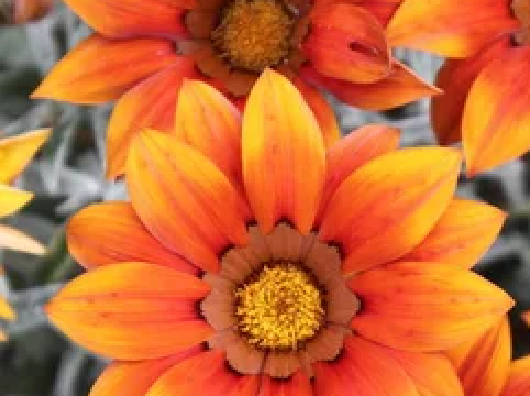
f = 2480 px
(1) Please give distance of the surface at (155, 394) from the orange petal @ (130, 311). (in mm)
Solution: 16 millimeters
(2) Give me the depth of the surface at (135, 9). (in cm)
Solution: 47.2 centimeters
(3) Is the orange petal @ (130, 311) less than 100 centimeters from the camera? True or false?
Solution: true
